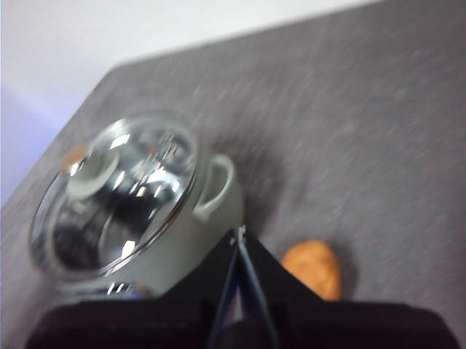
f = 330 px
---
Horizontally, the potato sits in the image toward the right.
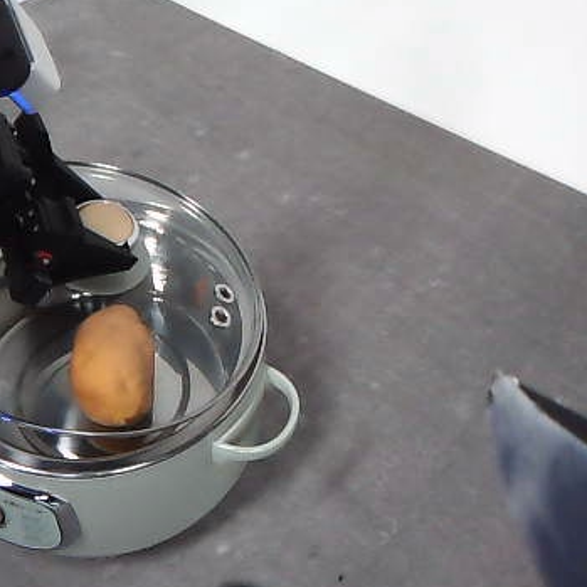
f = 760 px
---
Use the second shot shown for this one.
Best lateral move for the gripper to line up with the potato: left.
